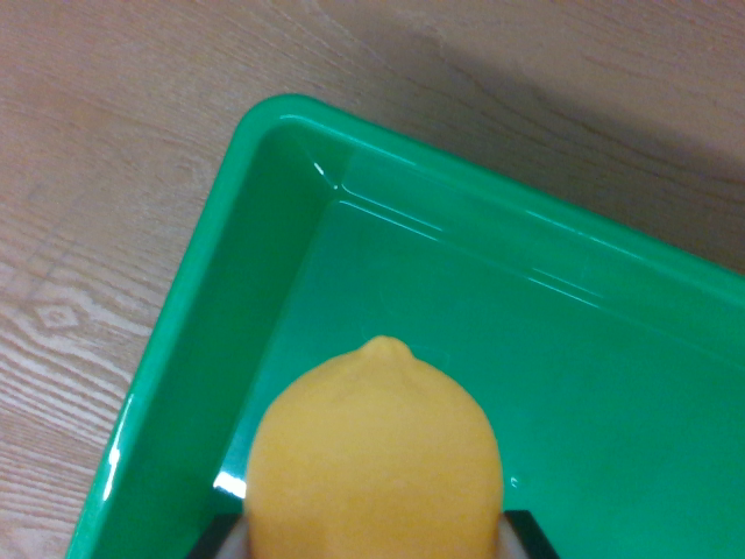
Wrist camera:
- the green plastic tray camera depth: 42.1 centimeters
